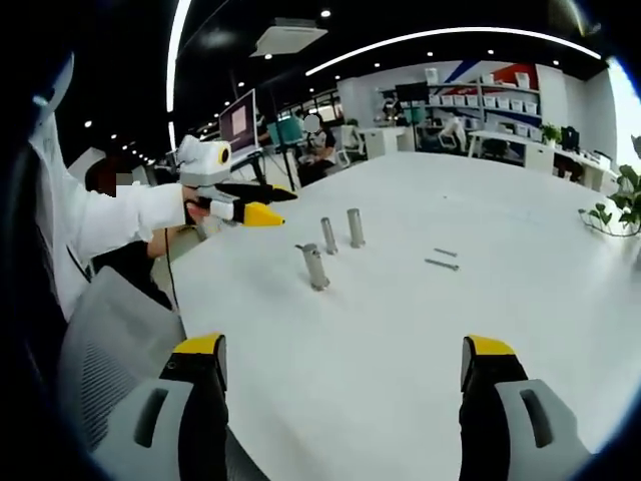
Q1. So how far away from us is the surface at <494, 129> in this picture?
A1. 315.9 centimeters.

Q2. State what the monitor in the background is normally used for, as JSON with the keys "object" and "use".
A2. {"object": "monitor", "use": "displaying images and information from a computer"}

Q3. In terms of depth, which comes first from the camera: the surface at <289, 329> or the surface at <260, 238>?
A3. The surface at <289, 329>.

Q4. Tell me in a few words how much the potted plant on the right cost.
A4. Can't tell from the photo.

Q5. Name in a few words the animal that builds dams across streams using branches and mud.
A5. The beaver.

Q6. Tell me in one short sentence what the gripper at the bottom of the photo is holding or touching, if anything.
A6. The gripper isn't holding or touching anything.

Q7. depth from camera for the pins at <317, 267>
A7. 27.1 centimeters.

